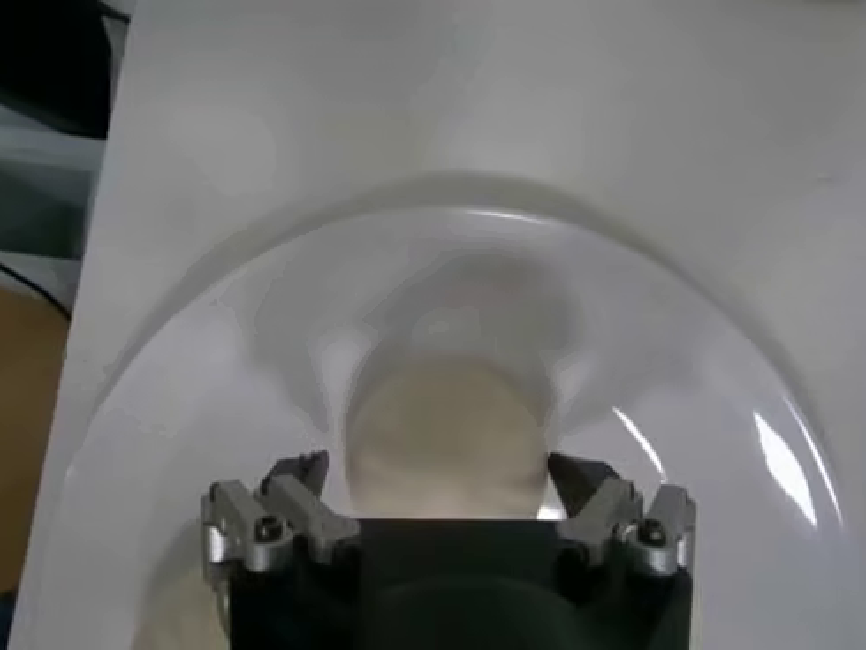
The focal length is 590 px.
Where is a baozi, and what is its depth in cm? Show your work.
Location: (449, 433)
Endpoints: (347, 438), (545, 438)
Apparent size = 545 - 347 = 198 px
Physical size ≈ 8.3 cm
Depth = focal length · physical size / apparent size = 590 · 8.3 / 198 = 24.7 cm
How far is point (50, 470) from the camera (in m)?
0.251
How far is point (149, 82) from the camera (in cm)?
26.7
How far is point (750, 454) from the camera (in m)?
0.241
